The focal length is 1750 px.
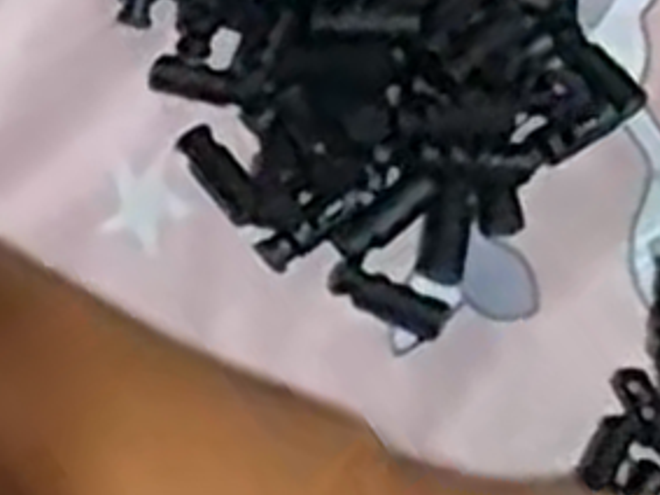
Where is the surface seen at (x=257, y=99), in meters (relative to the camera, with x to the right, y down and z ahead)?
(-0.017, -0.034, 0.398)

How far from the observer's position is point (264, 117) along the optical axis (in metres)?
0.398

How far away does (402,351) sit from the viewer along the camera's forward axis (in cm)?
37.9

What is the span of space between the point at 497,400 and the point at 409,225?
43 mm

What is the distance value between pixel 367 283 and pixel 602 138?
0.208 feet

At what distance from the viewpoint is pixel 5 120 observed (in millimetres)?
405

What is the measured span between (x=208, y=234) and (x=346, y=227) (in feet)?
0.103

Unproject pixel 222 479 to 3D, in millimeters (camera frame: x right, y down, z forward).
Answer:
(-17, 36, 271)

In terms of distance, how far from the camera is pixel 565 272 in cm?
38.3

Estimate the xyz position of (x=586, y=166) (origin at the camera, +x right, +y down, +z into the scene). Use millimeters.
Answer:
(57, -18, 393)

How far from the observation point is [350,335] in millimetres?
381

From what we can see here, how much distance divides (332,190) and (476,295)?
3.9 cm

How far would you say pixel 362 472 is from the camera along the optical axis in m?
0.281

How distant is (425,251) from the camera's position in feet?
1.267

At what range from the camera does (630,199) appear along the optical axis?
0.389m

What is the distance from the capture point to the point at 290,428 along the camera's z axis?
0.284 m

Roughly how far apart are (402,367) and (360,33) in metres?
0.074
